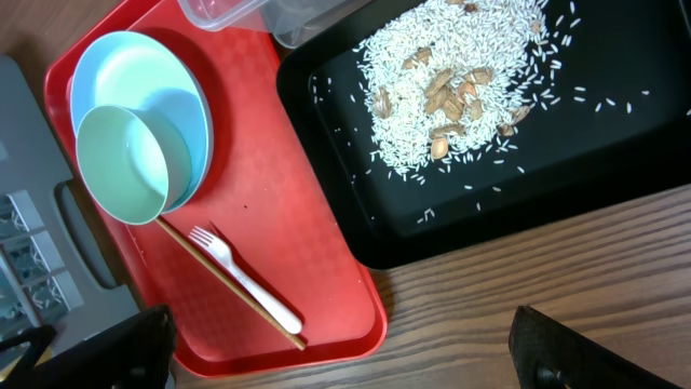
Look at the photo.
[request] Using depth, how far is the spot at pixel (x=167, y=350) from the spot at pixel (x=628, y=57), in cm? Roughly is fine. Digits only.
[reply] 30
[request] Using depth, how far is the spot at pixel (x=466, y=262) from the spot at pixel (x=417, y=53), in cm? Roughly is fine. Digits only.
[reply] 18
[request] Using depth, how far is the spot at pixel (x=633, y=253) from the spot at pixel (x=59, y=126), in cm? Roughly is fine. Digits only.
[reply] 59
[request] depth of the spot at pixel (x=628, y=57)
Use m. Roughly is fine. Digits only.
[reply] 0.23
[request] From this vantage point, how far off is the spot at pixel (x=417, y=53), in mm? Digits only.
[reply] 266
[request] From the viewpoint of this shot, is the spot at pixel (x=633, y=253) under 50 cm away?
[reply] Yes.
